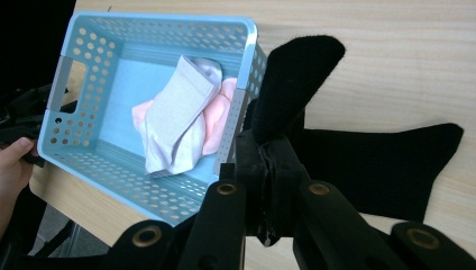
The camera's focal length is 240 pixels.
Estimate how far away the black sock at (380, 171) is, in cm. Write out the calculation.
Actual size ≈ 7.8 cm
Edge pixels: (379, 133), (383, 215)
Apparent size = √((383 - 379)² + (215 - 133)²) = 82 px
Distance from the camera = focal length · actual size / apparent size = 240 · 7.8 / 82 = 22.8 cm
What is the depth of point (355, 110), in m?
0.252
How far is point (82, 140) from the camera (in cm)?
38.9
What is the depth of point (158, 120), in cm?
32.8
